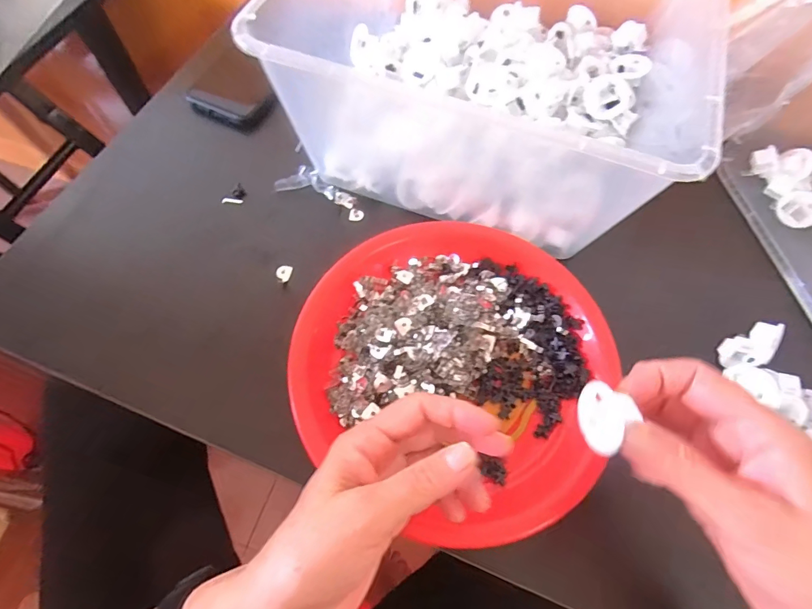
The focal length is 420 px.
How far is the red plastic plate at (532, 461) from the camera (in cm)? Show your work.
Edges: (286, 379), (621, 379)
Actual size ≈ 25.1 cm
Size in pixels = 621 - 286 = 335 px
Distance from the camera = focal length × actual size / size in pixels = 420 × 25.1 / 335 = 31.5 cm
